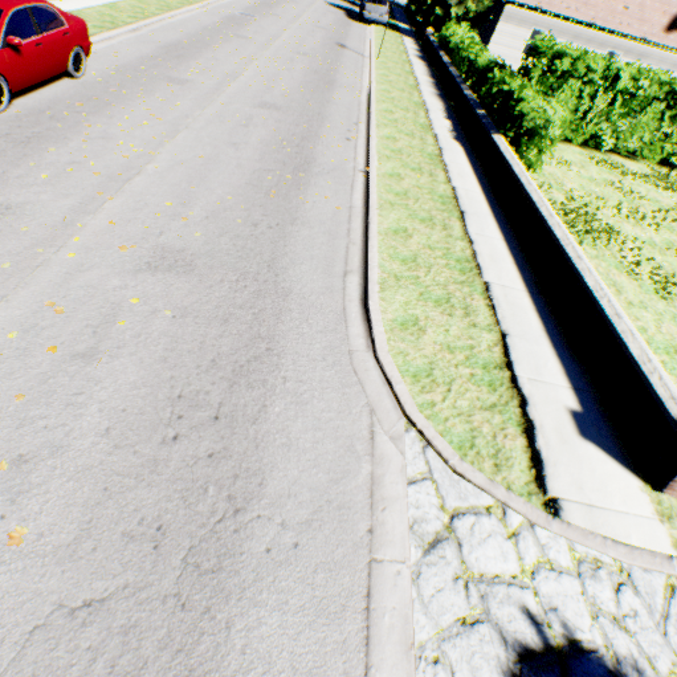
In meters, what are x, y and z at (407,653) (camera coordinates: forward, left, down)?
(3.48, -0.52, 2.43)

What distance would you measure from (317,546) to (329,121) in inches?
459

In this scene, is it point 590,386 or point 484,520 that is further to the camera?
point 590,386

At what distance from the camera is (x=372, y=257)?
724 cm

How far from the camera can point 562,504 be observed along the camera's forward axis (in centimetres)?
477

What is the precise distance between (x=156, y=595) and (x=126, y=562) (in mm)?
353

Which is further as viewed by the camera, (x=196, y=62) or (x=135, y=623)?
(x=196, y=62)

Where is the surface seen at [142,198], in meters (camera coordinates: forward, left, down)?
(6.88, 3.35, -2.41)

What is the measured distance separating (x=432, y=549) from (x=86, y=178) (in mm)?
7533

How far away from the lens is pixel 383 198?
902 centimetres

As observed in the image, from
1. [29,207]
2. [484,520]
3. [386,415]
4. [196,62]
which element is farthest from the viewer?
[196,62]

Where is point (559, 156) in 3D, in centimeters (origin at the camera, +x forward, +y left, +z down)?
(1529, -782, -651)

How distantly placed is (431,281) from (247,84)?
998 cm

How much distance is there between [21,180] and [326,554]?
23.4 feet

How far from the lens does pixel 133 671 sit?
293 cm

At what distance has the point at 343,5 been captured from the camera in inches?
1326

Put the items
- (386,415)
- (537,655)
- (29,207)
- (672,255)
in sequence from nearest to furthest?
1. (537,655)
2. (386,415)
3. (29,207)
4. (672,255)

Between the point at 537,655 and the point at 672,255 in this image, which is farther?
the point at 672,255

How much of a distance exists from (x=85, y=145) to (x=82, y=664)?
822 cm

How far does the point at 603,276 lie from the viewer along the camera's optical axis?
9226mm

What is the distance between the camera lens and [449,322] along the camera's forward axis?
651 cm

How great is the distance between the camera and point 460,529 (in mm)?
4317

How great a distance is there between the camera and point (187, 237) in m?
6.44
